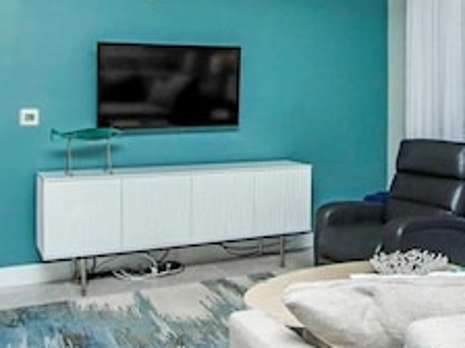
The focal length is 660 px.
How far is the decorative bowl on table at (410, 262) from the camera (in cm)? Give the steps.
Endpoints: (369, 263), (448, 259)
Physical span: about 35.8 cm
Span in pixels = sqrt((448 - 369)^2 + (263 - 259)^2) = 79 px
Depth = focal length * physical span / span in pixels = 660 * 35.8 / 79 = 299.1 cm
